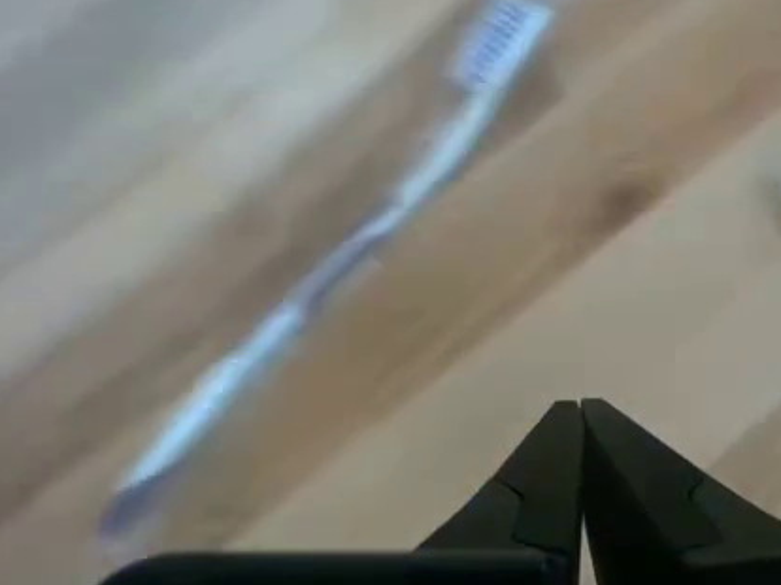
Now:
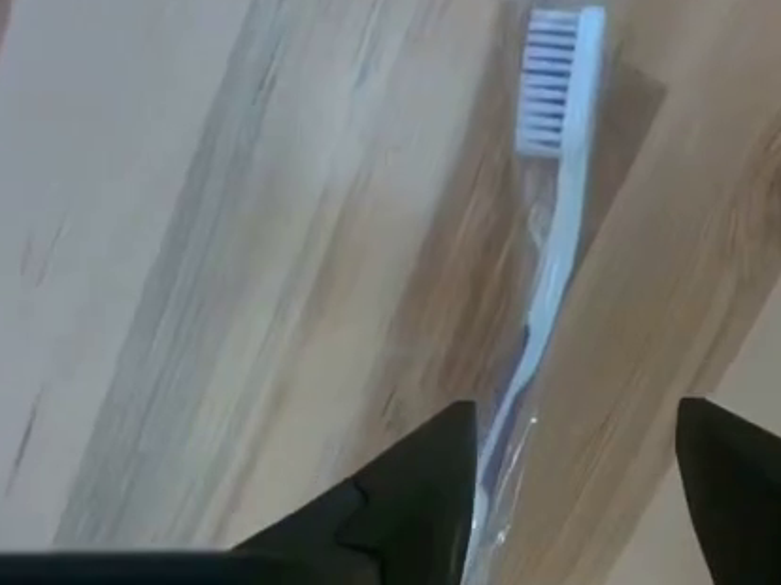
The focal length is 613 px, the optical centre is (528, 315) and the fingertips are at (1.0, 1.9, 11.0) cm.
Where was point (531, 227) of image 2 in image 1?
[430, 128]
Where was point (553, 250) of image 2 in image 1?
[448, 147]
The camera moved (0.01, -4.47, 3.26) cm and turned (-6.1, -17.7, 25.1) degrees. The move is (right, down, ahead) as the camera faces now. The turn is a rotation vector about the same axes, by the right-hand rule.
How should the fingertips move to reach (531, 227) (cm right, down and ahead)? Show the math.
In image 1: (430, 128)
Lens distortion: small
Without the rotation = (430, 128) rotated by (6.1, 17.7, -25.1) degrees = (529, 80)
Disparity in y = 80 - 227 = -147 px
Pixels from centre = 80 - 315 = -235 px
Depth = (focal length × move down - pixels from centre × move ahead) / disparity = (613 × (-4.47) - (-235) × 3.26) / (-147) = (-2740.11 - (-766.1)) / (-147) = -1974.01 / (-147) = 13.4 cm
Right of the camera = (x - centre x) × depth / focal length = (531 - 528) × 13.4 / 613 = 0.1 cm
Down from the camera = (y - centre y) × depth / focal length = (227 - 315) × 13.4 / 613 = -1.9 cm
Offset = (right, down, depth) - fingertips = (0.1, -1.9, 13.4) - (1.0, 1.9, 11.0) = (-0.9, -3.8, 2.4) cm
Between the fingers? no
